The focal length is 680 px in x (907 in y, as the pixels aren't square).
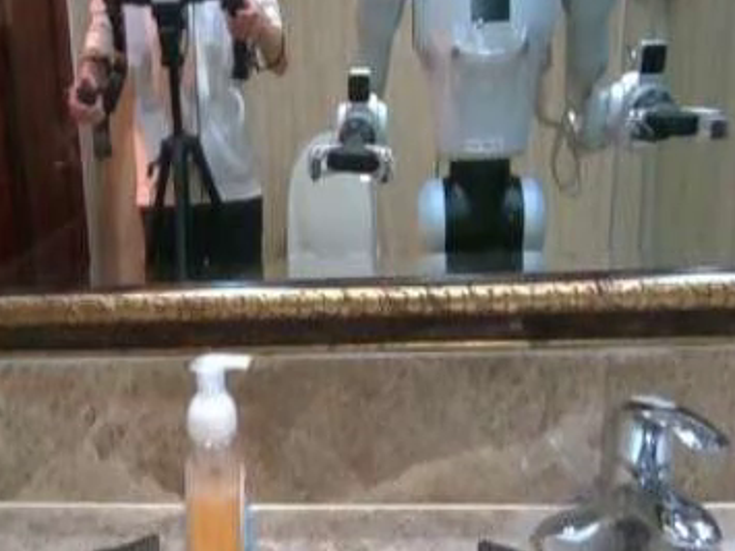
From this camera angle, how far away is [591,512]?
1.990 ft

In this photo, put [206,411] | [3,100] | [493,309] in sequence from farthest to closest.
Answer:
[3,100] → [493,309] → [206,411]

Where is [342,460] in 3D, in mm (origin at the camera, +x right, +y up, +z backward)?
(-27, -140, -672)

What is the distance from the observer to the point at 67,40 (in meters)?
1.907

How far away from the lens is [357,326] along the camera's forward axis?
63.9 centimetres

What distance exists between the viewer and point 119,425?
2.113ft

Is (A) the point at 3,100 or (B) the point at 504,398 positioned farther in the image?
(A) the point at 3,100

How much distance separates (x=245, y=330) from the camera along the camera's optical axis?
0.620m

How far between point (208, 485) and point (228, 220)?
104.6cm

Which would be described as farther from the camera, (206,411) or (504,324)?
(504,324)

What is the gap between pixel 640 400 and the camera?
578mm

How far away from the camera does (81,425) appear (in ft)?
2.109

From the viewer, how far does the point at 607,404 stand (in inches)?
26.46

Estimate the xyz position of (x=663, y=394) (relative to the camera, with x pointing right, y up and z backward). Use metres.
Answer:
(0.278, -0.086, -0.672)

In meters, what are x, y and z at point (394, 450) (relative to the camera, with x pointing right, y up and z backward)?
(0.025, -0.131, -0.672)

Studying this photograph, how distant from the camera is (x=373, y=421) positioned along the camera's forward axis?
0.666m

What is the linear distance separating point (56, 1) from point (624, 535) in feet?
6.108

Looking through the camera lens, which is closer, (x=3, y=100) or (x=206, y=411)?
(x=206, y=411)

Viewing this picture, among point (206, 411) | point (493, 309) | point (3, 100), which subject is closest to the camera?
point (206, 411)

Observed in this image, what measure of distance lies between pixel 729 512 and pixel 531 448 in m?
0.193

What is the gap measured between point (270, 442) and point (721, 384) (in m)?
0.432

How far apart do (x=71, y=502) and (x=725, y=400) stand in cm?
65.0

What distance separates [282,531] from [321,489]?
5.7cm
